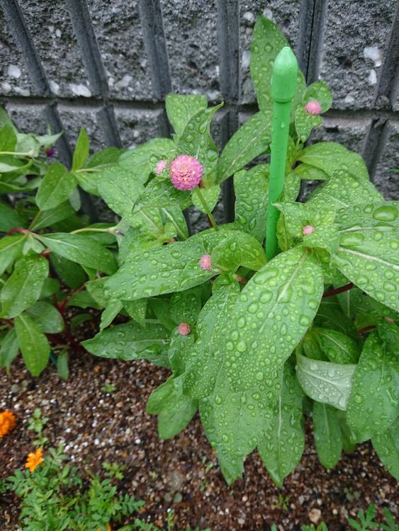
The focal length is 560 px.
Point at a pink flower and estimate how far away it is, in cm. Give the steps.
Pixel: (186, 172)
Endpoints: (183, 189), (188, 155)
Apparent size = √((188 − 183)² + (189 − 155)²) = 34 px
Physical size ≈ 2.1 cm
Distance = focal length × physical size ÷ apparent size = 560 × 2.1 ÷ 34 = 34.6 cm
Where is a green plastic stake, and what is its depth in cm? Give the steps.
Pixel: (278, 137)
Endpoints: (270, 258), (287, 46)
Apparent size = √((287 − 270)² + (258 − 46)²) = 213 px
Physical size ≈ 11.8 cm
Distance = focal length × physical size ÷ apparent size = 560 × 11.8 ÷ 213 = 31.0 cm
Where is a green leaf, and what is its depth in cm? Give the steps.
Pixel: (271, 316)
Endpoints: (232, 387), (307, 251)
Apparent size = √((307 − 232)² + (387 − 251)²) = 155 px
Physical size ≈ 8.9 cm
Distance = focal length × physical size ÷ apparent size = 560 × 8.9 ÷ 155 = 32.2 cm
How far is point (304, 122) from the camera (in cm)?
41.0
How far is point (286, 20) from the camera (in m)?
0.46
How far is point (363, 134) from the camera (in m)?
0.52
